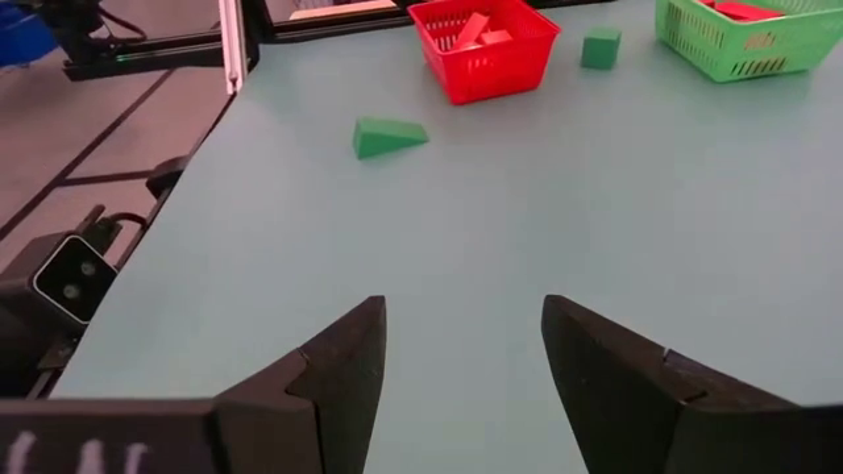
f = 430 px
If the green cube seen at <602, 49> were picked up and set down at the green wedge block seen at <387, 136>, it would have traveled across the image to the left.
the on-screen vertical direction for getting the green wedge block seen at <387, 136> to the green cube seen at <602, 49> is up
Sliding the red tray seen at <481, 48> over to the green wedge block seen at <387, 136> would move it in the image in this vertical direction: down.
